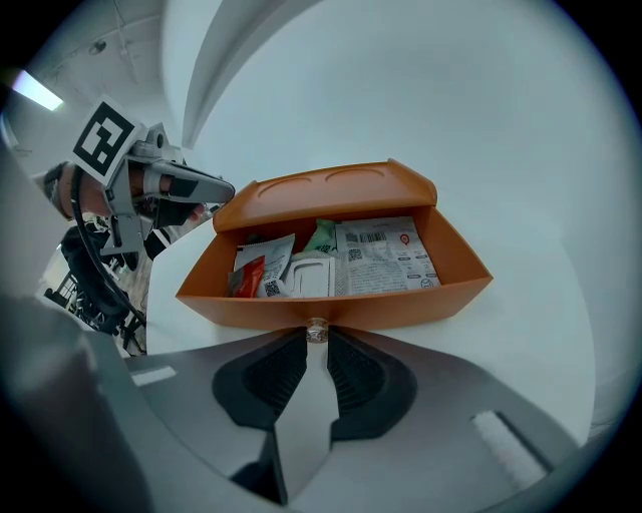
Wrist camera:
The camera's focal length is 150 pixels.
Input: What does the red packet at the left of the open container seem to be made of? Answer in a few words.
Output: Thin plastic or foil
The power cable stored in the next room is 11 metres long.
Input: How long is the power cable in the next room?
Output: The power cable is 11 metres long.
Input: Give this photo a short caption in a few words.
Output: Gripper at an open orange container
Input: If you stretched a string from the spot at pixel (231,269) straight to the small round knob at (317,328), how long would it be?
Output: 12.1 cm
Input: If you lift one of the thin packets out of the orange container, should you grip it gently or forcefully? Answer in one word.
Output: Gently
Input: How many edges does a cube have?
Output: A cube has twelve edges.
